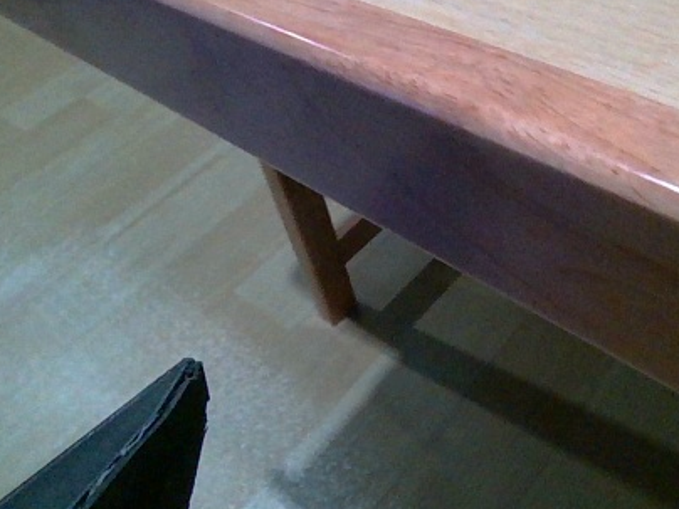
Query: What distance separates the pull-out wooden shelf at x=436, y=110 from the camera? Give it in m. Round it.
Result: ~0.11 metres
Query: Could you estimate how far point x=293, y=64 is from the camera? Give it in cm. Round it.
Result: ~13 centimetres
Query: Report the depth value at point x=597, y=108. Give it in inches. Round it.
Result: ~4 inches
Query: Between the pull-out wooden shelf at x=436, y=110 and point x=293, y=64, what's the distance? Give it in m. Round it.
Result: ~0.04 metres
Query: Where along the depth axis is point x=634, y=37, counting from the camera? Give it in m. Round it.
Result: ~0.15 metres
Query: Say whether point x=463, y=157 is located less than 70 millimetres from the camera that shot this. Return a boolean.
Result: false
